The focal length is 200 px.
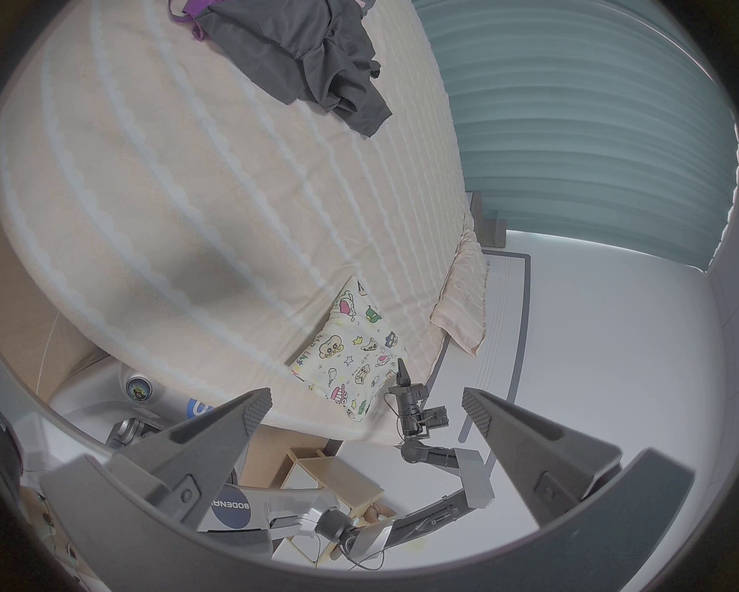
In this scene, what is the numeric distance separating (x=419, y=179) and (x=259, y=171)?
0.514 m

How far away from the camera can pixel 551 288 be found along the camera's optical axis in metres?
1.078

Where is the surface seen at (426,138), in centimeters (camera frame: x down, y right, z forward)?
(-55.7, 20.6, 59.8)

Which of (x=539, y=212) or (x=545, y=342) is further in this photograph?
(x=539, y=212)

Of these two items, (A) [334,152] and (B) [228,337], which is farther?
(A) [334,152]

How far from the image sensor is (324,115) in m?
0.270

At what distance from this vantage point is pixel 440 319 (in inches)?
35.24

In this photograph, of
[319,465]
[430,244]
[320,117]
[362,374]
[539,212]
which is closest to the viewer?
[320,117]

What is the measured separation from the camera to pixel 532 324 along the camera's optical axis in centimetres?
100.5

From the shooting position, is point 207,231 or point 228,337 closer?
point 207,231

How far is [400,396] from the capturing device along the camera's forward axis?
51.9 centimetres

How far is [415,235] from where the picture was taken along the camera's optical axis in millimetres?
607

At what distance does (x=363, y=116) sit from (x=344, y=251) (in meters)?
0.269

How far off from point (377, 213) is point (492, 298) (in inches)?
43.66

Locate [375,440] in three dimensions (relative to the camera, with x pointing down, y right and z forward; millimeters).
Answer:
(544, 24, 669)

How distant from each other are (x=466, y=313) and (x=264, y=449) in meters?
1.160

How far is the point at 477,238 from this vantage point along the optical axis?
1.547m

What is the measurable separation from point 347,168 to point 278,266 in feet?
0.731

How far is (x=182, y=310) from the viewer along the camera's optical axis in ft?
0.575

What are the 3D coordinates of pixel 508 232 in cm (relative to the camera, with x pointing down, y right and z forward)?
(-54.9, 121.1, 151.6)

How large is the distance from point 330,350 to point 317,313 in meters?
0.067

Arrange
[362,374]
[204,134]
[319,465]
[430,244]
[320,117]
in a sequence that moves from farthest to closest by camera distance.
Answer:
[319,465], [430,244], [362,374], [320,117], [204,134]

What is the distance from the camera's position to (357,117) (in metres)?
0.304
